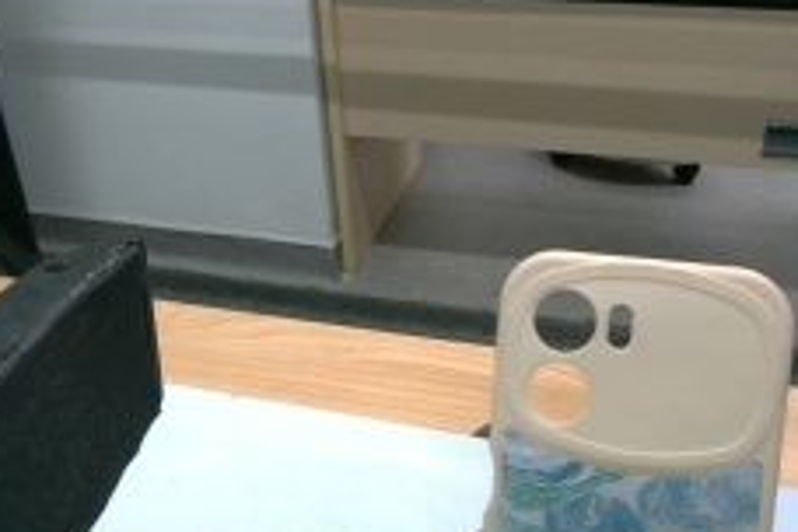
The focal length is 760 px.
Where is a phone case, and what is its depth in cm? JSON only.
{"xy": [635, 488], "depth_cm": 21.6}
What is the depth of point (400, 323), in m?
1.529
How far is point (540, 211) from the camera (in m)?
1.930
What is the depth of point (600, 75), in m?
1.345
